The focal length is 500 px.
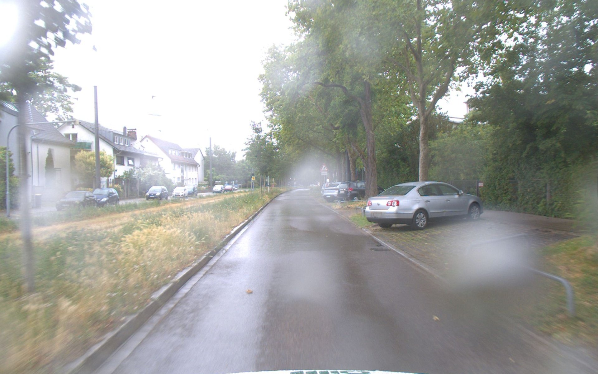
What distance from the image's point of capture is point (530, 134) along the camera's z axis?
19442 mm

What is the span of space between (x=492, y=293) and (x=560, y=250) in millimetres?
3170

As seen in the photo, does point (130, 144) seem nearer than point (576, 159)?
No

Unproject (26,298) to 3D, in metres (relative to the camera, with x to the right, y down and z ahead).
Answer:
(-2.59, 1.01, 4.70)

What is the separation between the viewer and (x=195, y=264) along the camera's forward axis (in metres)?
8.88

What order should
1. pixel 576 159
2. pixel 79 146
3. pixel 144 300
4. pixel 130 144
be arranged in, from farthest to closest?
pixel 130 144 > pixel 79 146 > pixel 576 159 > pixel 144 300

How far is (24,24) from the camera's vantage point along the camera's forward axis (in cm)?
513

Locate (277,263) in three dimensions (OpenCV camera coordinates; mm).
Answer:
(-525, 1509, 10002)

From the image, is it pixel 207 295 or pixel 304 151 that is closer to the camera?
pixel 207 295

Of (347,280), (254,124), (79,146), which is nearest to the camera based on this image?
(347,280)

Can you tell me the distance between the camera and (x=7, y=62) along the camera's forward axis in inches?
198

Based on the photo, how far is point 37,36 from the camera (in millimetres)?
5427

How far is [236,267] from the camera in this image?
30.8 feet

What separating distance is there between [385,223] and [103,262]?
1185cm

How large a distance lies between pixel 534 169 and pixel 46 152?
53.2 m

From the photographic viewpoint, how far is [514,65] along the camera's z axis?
20.6m

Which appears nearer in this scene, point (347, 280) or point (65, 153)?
point (347, 280)

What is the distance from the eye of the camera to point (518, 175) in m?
20.5

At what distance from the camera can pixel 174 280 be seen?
7.25 metres

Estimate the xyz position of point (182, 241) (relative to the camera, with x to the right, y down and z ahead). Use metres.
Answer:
(-2.32, 1.05, 9.63)

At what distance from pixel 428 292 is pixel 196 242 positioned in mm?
5487

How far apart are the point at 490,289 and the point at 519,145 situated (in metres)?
13.4

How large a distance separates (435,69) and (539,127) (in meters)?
4.44
